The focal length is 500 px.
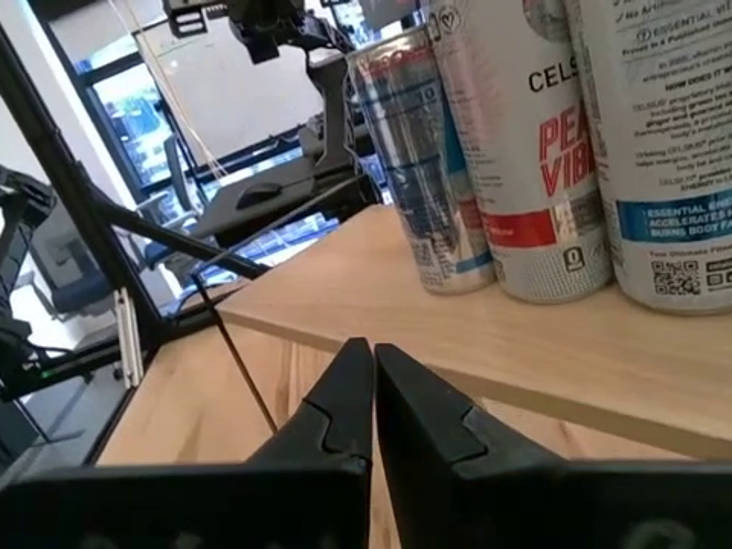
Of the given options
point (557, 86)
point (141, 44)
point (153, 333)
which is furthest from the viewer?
point (141, 44)

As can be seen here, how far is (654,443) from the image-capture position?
0.163 m

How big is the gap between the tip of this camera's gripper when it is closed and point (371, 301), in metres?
0.196

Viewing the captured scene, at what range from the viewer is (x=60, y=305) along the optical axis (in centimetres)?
301.0

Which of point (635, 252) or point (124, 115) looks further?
point (124, 115)

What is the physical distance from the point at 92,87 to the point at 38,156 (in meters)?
3.342

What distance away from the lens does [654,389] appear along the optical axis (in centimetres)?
17.0

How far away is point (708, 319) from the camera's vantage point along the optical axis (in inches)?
7.51

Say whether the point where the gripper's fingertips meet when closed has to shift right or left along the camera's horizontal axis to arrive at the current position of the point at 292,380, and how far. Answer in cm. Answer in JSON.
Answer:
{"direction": "left", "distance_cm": 8.6}

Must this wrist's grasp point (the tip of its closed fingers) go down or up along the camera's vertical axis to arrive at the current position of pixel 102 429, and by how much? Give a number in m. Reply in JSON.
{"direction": "down", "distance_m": 0.171}

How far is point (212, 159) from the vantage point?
345.5 centimetres

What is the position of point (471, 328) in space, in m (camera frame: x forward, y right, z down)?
(0.241, 0.050, 0.026)

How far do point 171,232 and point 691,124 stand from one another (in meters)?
0.682

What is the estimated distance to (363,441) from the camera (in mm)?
63

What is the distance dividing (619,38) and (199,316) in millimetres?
713

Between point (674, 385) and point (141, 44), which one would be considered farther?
point (141, 44)

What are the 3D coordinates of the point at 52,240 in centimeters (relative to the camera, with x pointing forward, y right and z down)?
(309.1, -204.7, -22.4)

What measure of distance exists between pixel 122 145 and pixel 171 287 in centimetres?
119.0

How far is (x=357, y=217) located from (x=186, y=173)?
10.933 feet

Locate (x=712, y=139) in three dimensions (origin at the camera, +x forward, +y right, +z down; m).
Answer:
(0.163, 0.110, -0.043)

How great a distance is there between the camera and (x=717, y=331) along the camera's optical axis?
184 mm

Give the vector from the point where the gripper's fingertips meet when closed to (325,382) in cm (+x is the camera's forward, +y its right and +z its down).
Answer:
(-2.8, -1.1, -0.1)

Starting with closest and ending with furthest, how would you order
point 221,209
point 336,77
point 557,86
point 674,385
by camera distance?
point 674,385
point 557,86
point 336,77
point 221,209

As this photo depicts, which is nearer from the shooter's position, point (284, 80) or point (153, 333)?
point (153, 333)

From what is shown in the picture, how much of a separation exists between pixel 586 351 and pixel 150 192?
3904 mm

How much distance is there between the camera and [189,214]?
3.063 meters

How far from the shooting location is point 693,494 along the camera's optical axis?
0.037m
